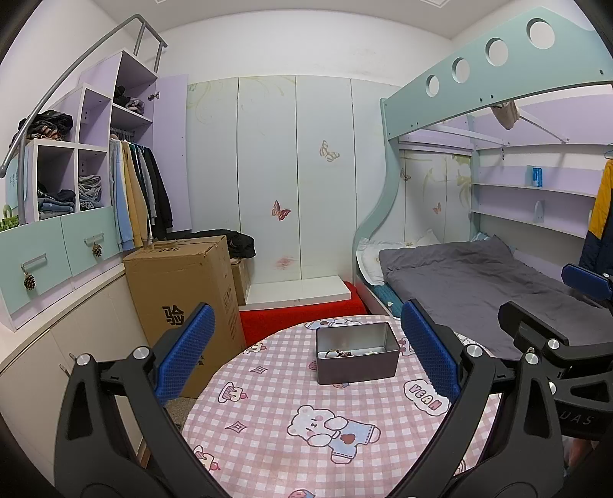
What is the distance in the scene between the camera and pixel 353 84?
142.4 cm

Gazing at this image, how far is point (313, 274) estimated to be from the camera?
1659mm

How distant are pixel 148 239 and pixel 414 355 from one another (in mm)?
1283

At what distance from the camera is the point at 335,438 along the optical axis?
0.781 feet

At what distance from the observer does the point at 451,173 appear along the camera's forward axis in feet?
5.359

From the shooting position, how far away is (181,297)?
84.7 cm

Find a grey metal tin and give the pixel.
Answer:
[356, 354]

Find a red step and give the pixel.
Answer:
[299,318]

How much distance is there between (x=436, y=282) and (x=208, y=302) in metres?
1.115

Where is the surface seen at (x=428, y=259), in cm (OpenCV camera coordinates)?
(75.9, 14.8, 134.9)

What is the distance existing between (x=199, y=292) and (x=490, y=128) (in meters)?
2.266

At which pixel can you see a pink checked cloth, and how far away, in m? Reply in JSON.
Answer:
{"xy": [291, 406], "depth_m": 0.307}

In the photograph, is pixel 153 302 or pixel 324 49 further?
pixel 324 49

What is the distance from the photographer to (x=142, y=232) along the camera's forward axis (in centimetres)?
100.2

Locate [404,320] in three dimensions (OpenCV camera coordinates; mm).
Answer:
(48, 42, 106)

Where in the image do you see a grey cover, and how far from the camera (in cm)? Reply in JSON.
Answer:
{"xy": [478, 280], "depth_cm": 104.3}

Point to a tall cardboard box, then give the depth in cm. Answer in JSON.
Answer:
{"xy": [184, 291], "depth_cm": 84.3}

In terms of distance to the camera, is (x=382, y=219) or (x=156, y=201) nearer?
(x=156, y=201)

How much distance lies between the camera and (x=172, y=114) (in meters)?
1.244

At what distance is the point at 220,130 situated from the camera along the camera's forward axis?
1380 millimetres

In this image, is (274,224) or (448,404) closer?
(448,404)

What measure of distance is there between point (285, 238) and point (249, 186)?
42.0 centimetres
